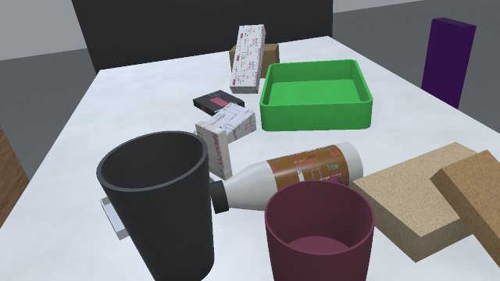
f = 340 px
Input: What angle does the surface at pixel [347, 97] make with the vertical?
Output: about 90 deg
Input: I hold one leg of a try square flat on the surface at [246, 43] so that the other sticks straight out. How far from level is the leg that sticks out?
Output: about 55 deg
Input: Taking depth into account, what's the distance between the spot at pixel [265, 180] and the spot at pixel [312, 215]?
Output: about 5.3cm
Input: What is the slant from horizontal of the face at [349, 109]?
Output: about 90 deg
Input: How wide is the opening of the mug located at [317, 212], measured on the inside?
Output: about 7.2cm
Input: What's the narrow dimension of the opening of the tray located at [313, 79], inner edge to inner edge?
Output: about 14.1cm
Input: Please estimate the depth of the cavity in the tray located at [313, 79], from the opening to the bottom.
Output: about 3.4cm
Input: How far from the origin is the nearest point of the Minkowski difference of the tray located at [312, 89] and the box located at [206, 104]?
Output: about 3.4cm
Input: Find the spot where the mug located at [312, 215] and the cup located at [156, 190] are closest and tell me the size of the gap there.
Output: about 4.1cm
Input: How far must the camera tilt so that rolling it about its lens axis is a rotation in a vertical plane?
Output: about 30 deg
